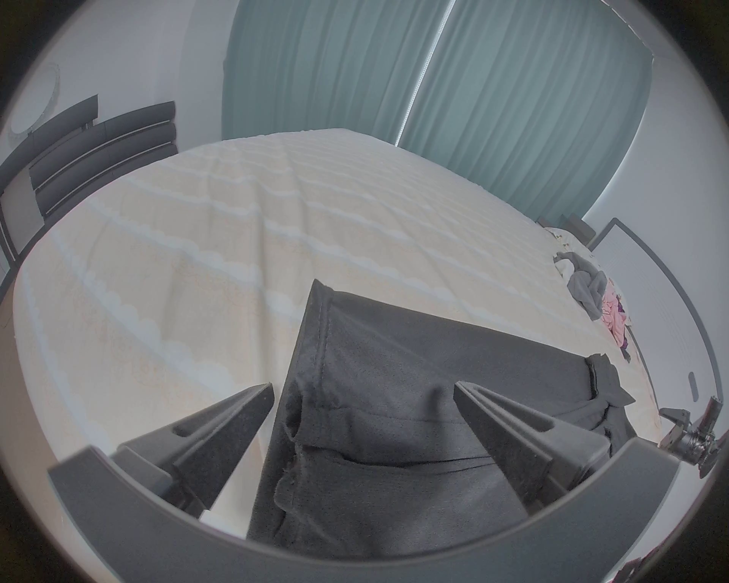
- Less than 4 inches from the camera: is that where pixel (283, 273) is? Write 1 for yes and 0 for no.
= 0
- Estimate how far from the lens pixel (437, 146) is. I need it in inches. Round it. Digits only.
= 45
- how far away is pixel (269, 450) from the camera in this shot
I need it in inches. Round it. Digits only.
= 3
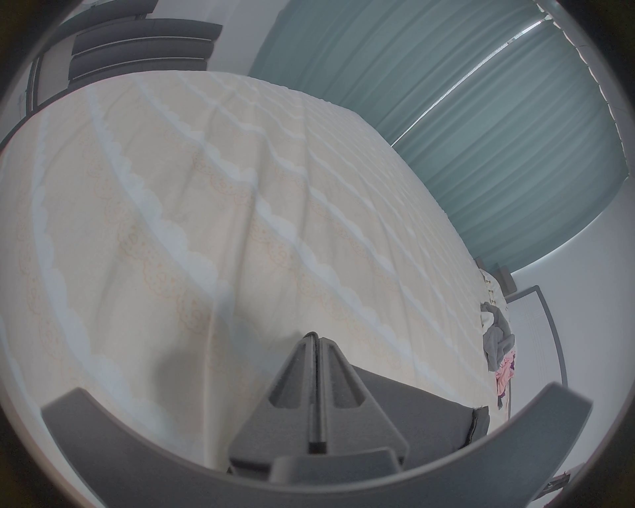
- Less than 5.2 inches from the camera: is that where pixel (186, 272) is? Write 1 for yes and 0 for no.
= 1
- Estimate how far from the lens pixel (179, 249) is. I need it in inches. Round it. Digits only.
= 3
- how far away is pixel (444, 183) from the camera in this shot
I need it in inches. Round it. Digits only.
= 44
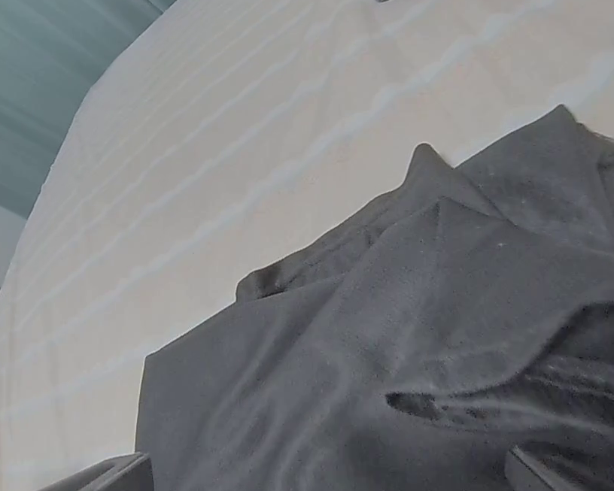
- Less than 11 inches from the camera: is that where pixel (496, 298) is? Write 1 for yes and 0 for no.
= 1
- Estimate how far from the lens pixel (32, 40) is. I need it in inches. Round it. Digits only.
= 53
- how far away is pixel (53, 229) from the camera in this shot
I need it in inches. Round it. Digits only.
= 25
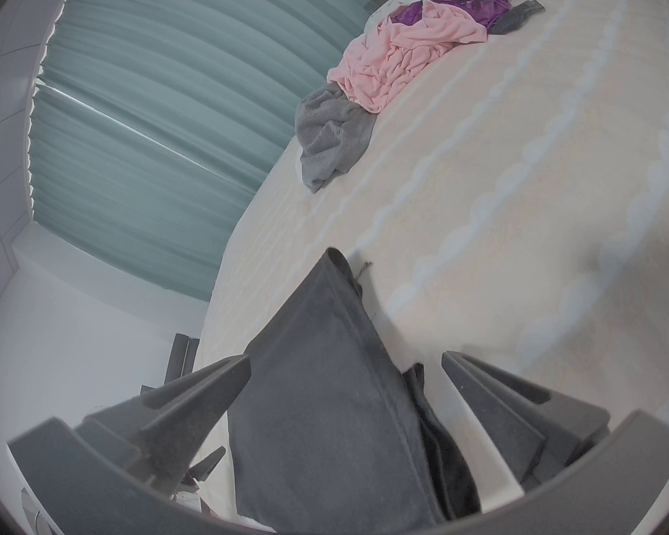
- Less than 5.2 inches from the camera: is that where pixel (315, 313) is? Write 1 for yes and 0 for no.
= 0
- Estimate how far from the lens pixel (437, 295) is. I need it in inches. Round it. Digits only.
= 5
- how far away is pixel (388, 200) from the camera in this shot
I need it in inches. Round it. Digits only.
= 8
